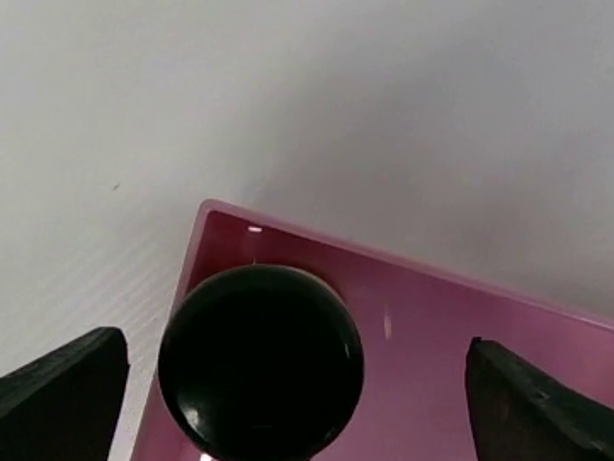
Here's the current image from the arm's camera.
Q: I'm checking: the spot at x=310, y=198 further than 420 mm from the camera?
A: No
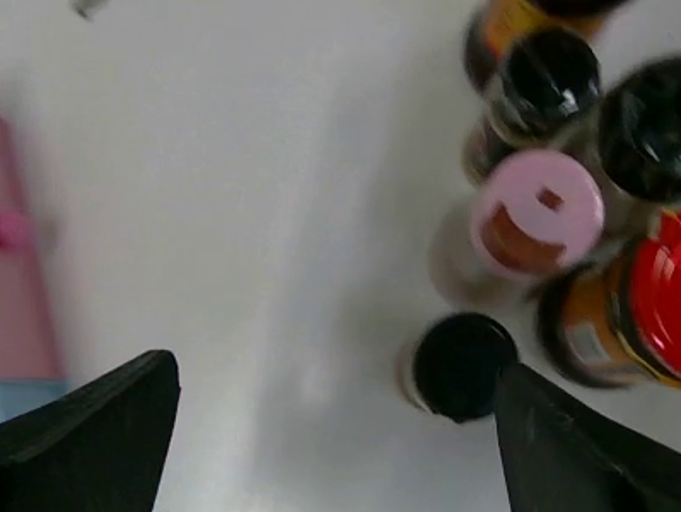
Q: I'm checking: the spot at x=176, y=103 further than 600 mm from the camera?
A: No
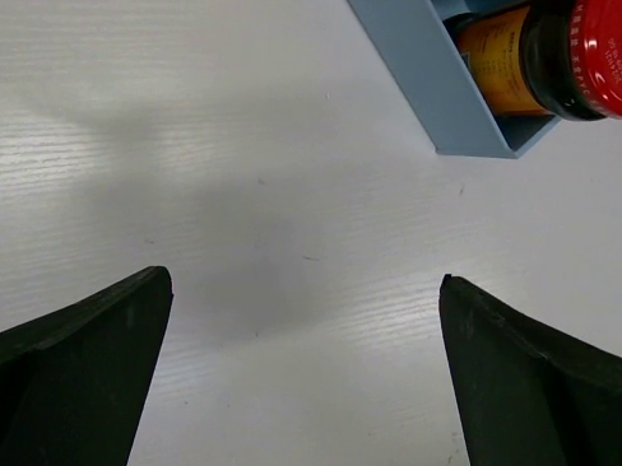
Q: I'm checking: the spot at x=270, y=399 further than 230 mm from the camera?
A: Yes
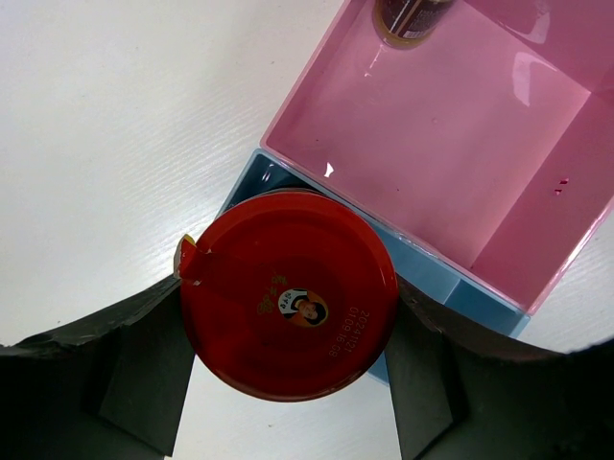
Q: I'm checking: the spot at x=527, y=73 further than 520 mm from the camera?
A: No
